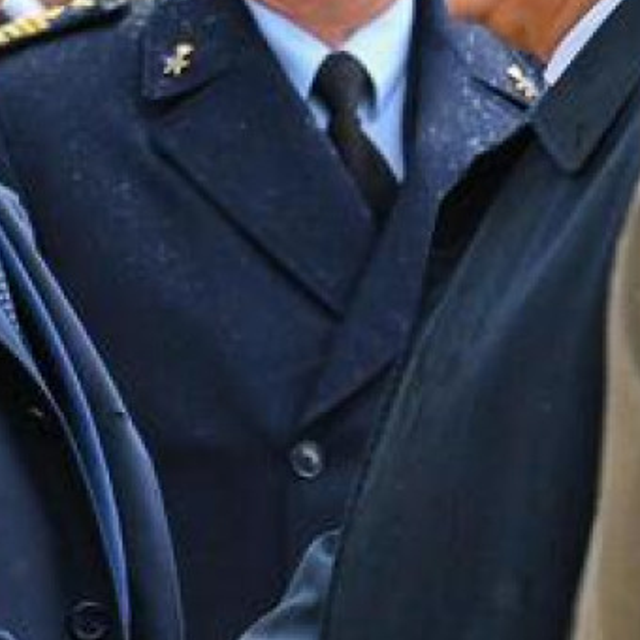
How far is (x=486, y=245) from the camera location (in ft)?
24.9

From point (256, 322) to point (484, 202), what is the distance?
253 centimetres

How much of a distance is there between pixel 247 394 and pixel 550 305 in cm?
293

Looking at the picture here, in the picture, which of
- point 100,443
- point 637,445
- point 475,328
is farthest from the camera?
point 100,443

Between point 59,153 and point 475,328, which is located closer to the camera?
point 475,328

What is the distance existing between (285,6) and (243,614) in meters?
1.10

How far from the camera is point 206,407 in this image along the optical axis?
33.1 feet

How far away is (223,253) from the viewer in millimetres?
10397

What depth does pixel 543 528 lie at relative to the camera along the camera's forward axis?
703cm

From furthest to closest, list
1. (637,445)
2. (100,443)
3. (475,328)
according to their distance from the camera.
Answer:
1. (100,443)
2. (475,328)
3. (637,445)

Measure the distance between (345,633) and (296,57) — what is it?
3.21m

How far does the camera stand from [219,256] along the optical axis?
10390 mm

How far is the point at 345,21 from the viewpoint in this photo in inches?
424

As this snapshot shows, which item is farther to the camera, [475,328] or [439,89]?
[439,89]

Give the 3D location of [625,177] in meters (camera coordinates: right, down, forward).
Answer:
(0.28, -0.13, 7.30)

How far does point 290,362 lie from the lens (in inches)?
401

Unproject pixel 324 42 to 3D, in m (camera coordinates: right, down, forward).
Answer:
(0.01, -0.37, 10.78)

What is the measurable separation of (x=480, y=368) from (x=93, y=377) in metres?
2.01

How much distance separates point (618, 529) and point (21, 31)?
16.3 ft

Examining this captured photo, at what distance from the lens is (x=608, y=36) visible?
7667 mm

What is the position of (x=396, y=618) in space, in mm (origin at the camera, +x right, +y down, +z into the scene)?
(70, 273, 7374)

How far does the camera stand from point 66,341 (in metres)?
9.22

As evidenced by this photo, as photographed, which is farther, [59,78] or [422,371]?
[59,78]
